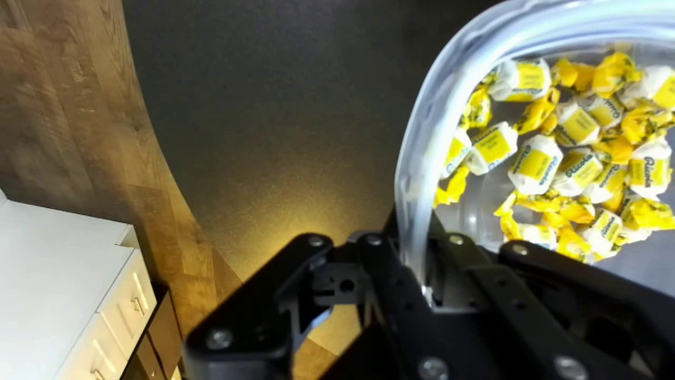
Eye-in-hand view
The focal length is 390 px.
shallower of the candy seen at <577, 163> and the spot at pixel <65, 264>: The candy seen at <577, 163>
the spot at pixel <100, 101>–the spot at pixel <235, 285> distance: 106.5 centimetres
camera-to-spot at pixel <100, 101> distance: 122.8 centimetres
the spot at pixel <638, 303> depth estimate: 9.6 centimetres
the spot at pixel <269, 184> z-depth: 34.9 centimetres
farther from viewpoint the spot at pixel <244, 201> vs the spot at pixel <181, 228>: The spot at pixel <181, 228>
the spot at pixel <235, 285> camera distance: 193.8 centimetres
